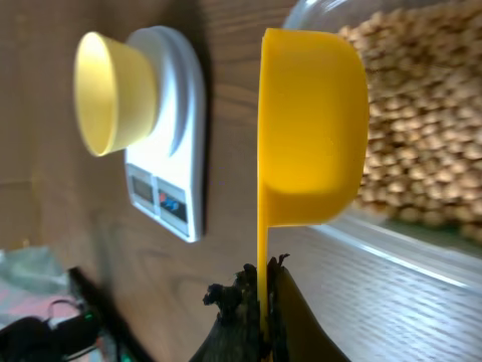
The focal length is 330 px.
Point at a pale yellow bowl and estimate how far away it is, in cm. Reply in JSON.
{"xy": [114, 79], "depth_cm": 27.8}
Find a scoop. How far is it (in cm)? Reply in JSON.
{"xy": [313, 97], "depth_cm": 9.1}
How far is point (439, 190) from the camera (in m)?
0.14
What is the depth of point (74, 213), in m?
0.72
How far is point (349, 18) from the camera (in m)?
0.15
